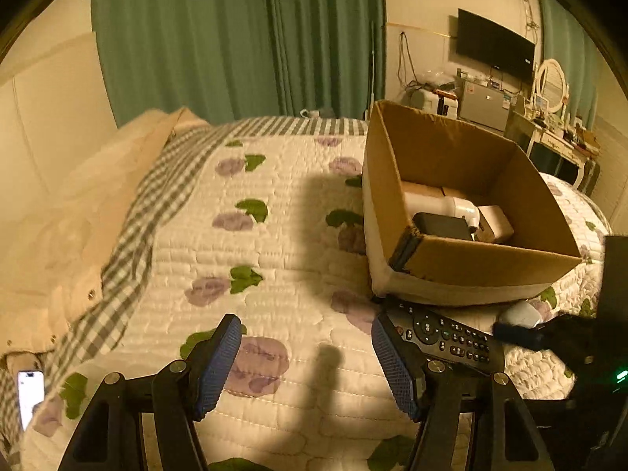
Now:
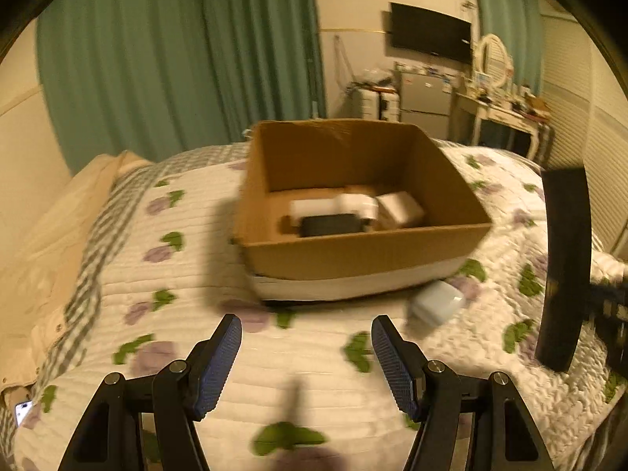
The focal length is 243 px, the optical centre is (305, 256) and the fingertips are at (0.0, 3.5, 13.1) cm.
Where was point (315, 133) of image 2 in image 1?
[431, 126]
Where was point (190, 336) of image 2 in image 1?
[290, 333]
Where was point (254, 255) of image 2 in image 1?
[420, 247]
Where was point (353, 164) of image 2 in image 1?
[455, 167]
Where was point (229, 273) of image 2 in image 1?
[330, 258]
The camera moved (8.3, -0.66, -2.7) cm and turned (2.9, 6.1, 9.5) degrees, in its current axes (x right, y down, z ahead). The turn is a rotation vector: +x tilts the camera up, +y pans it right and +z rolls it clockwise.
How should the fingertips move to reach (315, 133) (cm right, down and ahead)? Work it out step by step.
Match in image 1: (431, 126)
Lens distortion: too large to triangulate
Depth by eye ≈ 27.3 cm
Right of the camera ≈ 1.2 cm
Down from the camera ≈ -15.3 cm
Offset = (right, down, depth) - fingertips = (1.2, -15.3, 27.3) - (0.0, 3.5, 13.1) = (1.2, -18.8, 14.2) cm
Would closing now pinch that exact spot? no
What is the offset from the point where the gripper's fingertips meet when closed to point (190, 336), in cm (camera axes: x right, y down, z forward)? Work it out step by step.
Match in image 1: (290, 333)
Lens distortion: too large to triangulate
Depth by eye ≈ 17.7 cm
Right of the camera ≈ -9.5 cm
Down from the camera ≈ 6.6 cm
Offset = (right, down, depth) - fingertips = (-9.5, 6.6, 17.7) - (0.0, 3.5, 13.1) = (-9.5, 3.1, 4.6) cm
Would closing now pinch that exact spot? no
